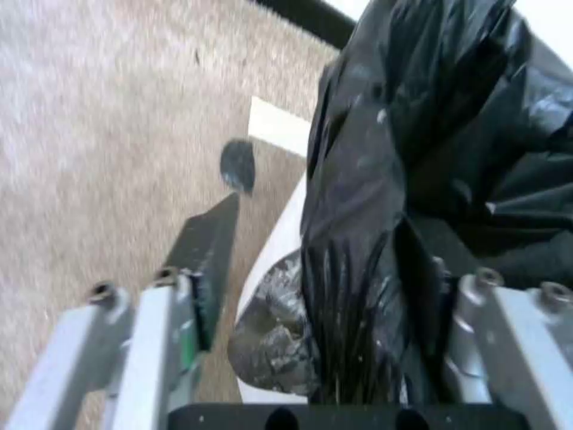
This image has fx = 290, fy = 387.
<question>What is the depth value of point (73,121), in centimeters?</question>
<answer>32.9 cm</answer>
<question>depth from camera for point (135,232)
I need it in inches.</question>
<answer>12.8 in</answer>
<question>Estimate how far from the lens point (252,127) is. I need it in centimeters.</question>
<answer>42.5 cm</answer>
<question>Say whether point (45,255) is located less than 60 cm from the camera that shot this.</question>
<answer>yes</answer>
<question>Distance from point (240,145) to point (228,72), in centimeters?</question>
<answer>9.4 cm</answer>
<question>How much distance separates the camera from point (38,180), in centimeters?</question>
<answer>30.0 cm</answer>
